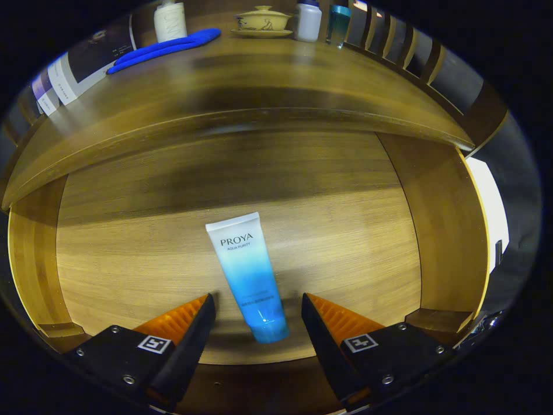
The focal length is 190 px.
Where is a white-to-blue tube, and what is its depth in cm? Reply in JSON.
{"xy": [249, 274], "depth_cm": 12.8}
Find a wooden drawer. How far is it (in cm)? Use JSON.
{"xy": [122, 245], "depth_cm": 14.9}
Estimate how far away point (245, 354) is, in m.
0.132
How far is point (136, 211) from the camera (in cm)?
15.7
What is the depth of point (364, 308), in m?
0.140
